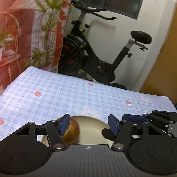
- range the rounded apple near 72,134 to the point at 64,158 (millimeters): 131
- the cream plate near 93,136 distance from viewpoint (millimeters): 225
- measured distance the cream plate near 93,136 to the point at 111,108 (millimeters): 138
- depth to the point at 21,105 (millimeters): 248
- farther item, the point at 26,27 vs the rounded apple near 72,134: point at 26,27
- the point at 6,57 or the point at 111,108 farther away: point at 6,57
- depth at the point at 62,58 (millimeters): 1137
